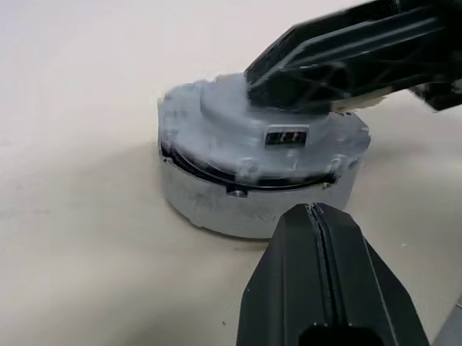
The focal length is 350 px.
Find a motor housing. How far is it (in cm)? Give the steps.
Pixel: (254, 213)
Edges: (158, 127), (349, 196)
Size in pixels = √((349 - 158)² + (196 - 127)²) = 203 px
Actual size ≈ 8.1 cm
Distance = focal length · actual size / size in pixels = 350 · 8.1 / 203 = 14.0 cm
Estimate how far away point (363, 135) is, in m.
0.145
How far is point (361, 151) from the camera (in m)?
0.138
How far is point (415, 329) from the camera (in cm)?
6.0
